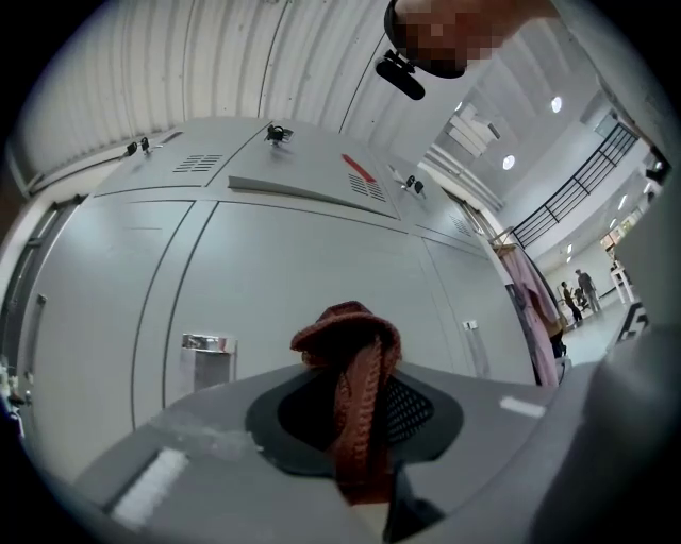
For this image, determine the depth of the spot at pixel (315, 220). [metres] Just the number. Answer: 0.172
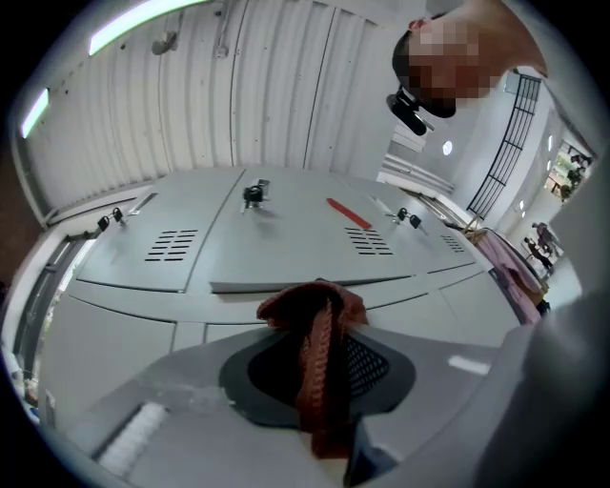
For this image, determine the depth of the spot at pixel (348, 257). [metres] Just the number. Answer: 0.164
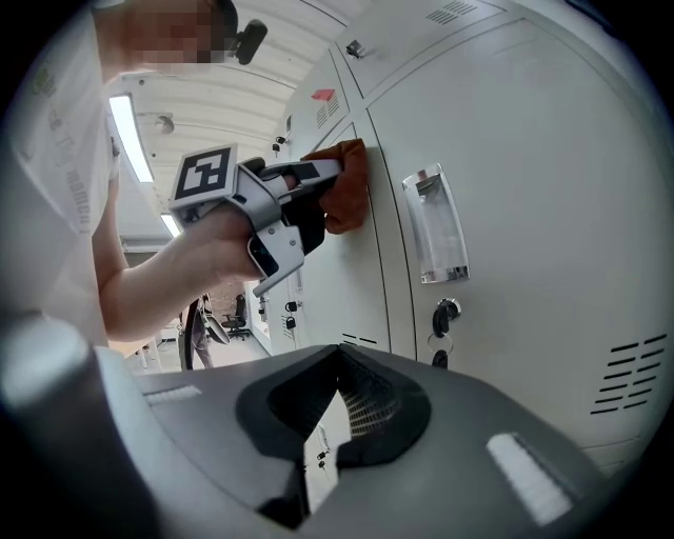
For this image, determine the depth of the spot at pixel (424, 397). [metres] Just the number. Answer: 0.049
